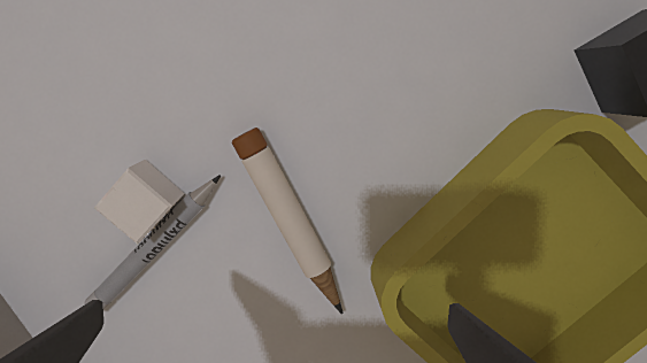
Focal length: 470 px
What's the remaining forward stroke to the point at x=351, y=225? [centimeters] 9.8 cm
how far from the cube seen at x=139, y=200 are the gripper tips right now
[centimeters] 9.8 cm
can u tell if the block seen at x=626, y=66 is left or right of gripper right
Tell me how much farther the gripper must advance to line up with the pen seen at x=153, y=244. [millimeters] 90 mm
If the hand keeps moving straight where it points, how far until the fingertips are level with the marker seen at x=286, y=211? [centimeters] 8.3 cm
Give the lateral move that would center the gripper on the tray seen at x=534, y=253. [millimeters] right 126 mm
